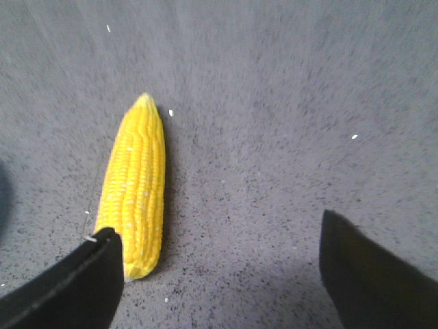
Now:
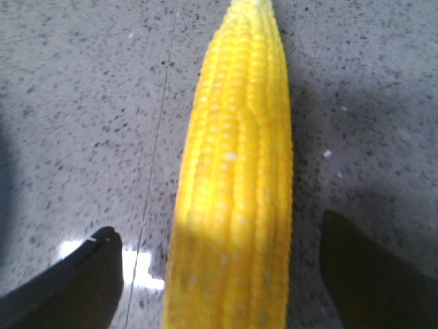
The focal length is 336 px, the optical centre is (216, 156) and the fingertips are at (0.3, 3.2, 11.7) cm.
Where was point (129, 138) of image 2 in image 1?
[82, 172]
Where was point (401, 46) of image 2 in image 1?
[222, 118]
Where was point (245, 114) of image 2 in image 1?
[136, 133]
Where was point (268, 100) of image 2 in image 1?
[148, 130]
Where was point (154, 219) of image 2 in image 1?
[95, 209]
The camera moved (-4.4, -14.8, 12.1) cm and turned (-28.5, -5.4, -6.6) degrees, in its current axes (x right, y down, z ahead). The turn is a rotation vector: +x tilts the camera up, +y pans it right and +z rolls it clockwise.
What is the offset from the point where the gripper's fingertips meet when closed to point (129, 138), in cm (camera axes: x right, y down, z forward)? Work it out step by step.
Same point in image 1: (82, 172)
Lens distortion: small
Corrected for the turn = (82, 172) rotated by (28.5, 5.4, 6.6) degrees = (114, -19)
Shift in y = -19 - 138 = -157 px
Pixels from centre = -19 - 156 = -175 px
Depth = (focal length · move down - pixels from centre · move ahead) / shift = (336 · (-14.8) - (-175) · 12.1) / (-157) = (-4972.8 - (-2117.5)) / (-157) = -2855.3 / (-157) = 18.2 cm
Right of the camera = (x - centre x) · depth / focal length = (129 - 216) · 18.2 / 336 = -4.7 cm
Down from the camera = (y - centre y) · depth / focal length = (138 - 156) · 18.2 / 336 = -1.0 cm
From the fingertips = (right, down, depth) - fingertips = (-4.7, -1.0, 18.2) - (0.3, 3.2, 11.7) = (-5.0, -4.2, 6.5) cm
Between the fingers? no
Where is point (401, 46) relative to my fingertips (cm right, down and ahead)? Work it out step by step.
Same point in image 1: (222, 118)
Lens distortion: small
Corrected for the turn = (222, 118) rotated by (28.5, 5.4, 6.6) degrees = (276, -76)
Shift in x = 276 - 401 = -125 px
Pixels from centre = 276 - 216 = 60 px
Depth = (focal length · move right - pixels from centre · move ahead) / shift = (336 · (-4.4) - 60 · 12.1) / (-125) = (-1478.4 - 726) / (-125) = -2204.4 / (-125) = 17.6 cm
Right of the camera ≈ 9.5 cm
Down from the camera ≈ -5.7 cm
From the fingertips = (right, down, depth) - fingertips = (9.5, -5.7, 17.6) - (0.3, 3.2, 11.7) = (9.2, -8.9, 5.9) cm
Between the fingers? no
